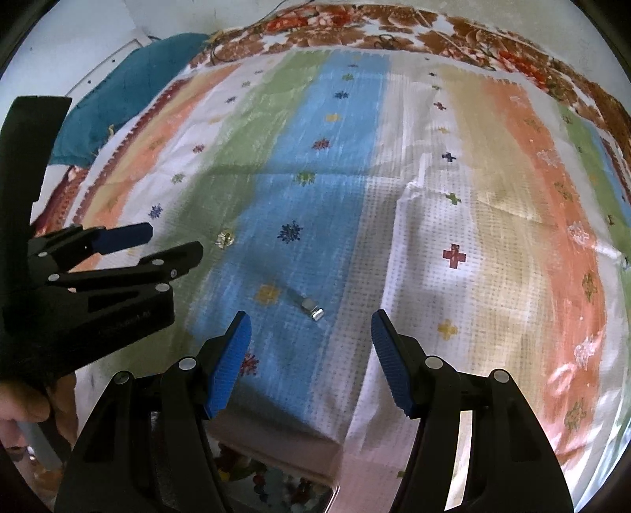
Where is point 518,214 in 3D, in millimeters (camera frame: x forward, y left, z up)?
(171, -196, 42)

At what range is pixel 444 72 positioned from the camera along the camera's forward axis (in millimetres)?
297

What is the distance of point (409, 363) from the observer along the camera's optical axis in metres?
0.08

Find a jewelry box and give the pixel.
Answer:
[275,483]

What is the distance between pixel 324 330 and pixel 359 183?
0.13 m

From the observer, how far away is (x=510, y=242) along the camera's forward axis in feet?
0.53

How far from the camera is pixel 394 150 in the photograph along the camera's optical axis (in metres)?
0.23

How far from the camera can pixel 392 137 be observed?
9.28 inches

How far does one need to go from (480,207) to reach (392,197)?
86mm

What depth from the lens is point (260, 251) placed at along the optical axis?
0.21m

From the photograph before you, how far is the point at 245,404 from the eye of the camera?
157 millimetres

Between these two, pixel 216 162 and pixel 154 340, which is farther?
pixel 216 162

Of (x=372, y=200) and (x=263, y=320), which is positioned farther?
(x=372, y=200)

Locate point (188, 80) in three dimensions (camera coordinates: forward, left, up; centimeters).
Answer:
(47.2, 35.4, 49.7)

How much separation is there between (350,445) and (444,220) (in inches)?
7.47

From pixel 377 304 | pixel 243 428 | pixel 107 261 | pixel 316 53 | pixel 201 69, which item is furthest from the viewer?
pixel 201 69

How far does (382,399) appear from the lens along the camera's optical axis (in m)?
0.14
